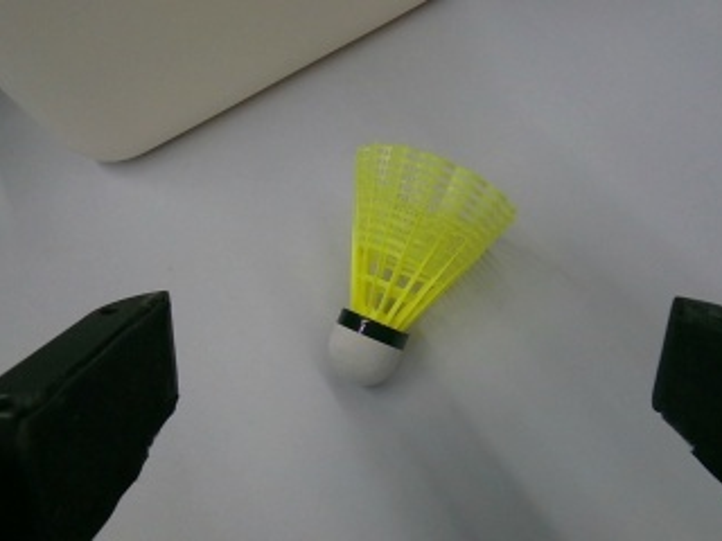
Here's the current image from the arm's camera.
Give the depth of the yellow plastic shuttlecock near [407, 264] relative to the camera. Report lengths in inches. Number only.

6.6

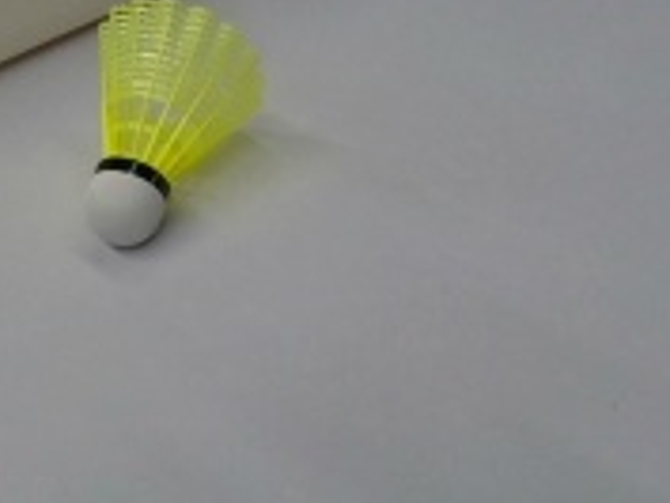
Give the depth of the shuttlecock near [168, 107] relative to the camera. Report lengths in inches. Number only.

10.9

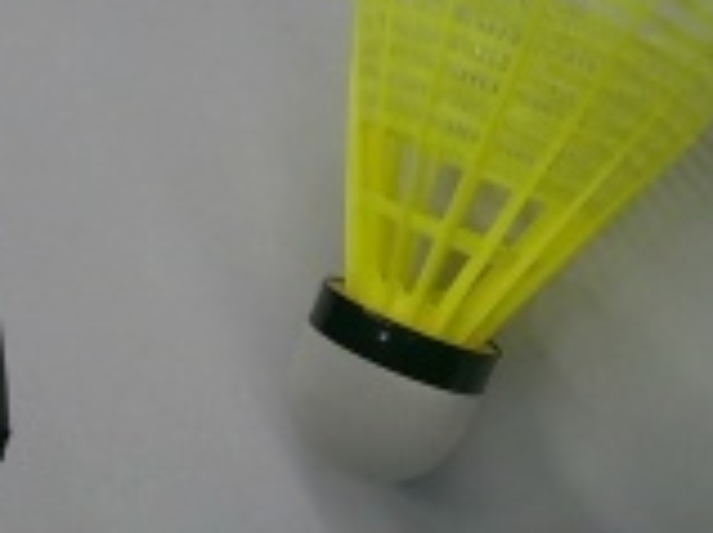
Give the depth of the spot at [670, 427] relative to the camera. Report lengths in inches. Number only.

5.5

